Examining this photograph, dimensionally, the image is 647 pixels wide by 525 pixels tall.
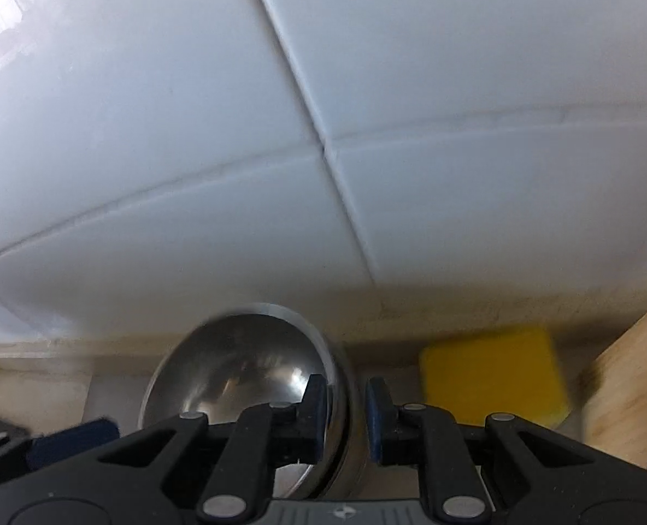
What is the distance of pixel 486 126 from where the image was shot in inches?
6.23

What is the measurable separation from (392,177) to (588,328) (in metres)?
0.194

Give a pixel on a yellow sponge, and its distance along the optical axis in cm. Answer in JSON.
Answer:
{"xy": [493, 382], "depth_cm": 22.1}

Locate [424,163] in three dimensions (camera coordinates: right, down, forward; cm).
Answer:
(4.6, -4.6, 18.0)

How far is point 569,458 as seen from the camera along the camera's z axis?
63 mm

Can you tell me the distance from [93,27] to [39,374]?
1.654 ft

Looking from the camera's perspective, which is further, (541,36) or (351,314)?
(351,314)

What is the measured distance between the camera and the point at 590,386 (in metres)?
0.219

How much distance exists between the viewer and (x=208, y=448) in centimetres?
8.1

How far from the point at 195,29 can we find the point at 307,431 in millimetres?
143

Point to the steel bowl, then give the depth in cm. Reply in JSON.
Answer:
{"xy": [242, 371], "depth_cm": 18.5}

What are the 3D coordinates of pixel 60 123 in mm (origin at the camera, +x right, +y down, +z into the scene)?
(-133, -72, 165)

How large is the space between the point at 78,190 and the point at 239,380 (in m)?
0.144

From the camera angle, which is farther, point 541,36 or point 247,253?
point 247,253

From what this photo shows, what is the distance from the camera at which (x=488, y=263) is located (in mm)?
236

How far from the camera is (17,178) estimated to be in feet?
0.638

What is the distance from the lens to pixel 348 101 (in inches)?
6.16

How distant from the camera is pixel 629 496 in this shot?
0.045 meters

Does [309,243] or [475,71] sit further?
[309,243]
